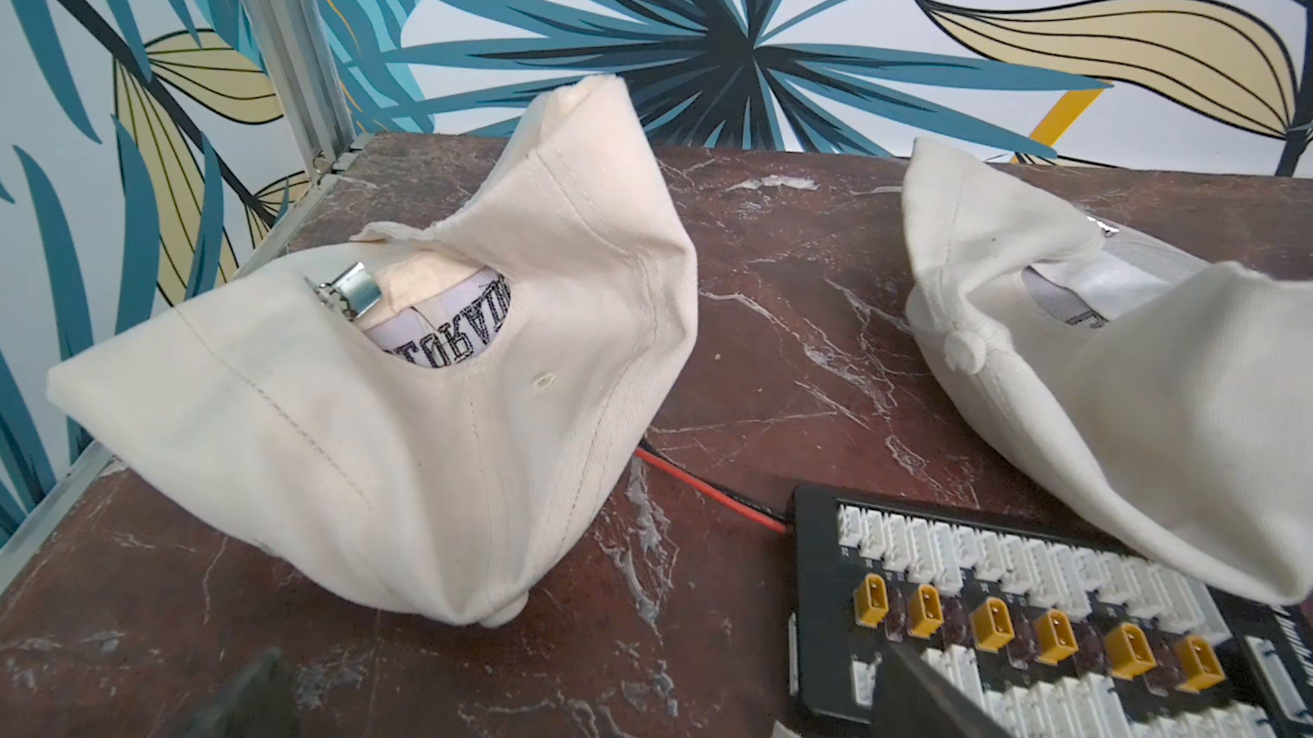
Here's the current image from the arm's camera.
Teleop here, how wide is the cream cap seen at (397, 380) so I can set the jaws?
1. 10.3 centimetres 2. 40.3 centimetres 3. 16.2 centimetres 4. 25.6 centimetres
3
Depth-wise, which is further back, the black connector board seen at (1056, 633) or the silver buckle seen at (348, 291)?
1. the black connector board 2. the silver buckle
2
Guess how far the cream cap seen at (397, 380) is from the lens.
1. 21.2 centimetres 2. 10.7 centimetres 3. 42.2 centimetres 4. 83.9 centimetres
1
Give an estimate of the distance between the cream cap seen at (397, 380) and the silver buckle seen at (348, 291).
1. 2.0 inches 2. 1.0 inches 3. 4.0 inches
1
